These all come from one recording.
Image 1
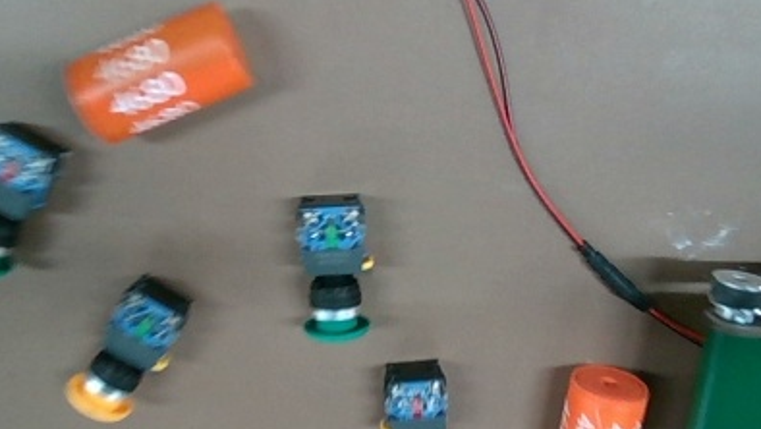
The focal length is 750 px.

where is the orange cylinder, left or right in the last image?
Left.

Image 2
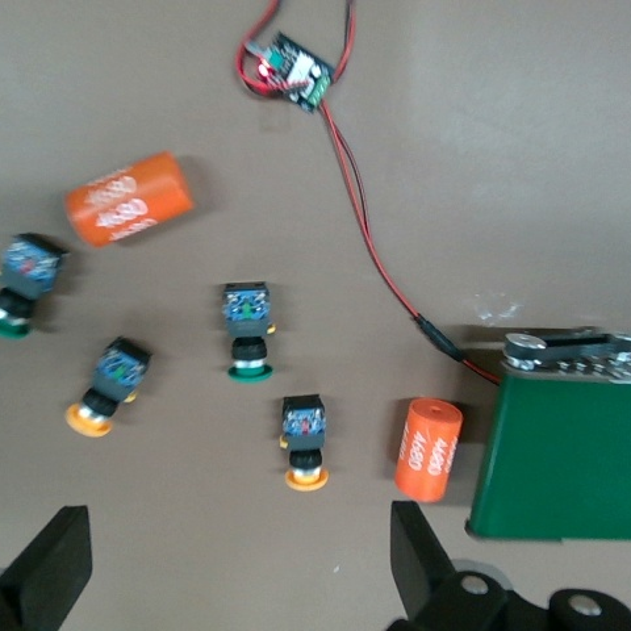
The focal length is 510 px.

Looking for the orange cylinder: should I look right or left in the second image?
Left.

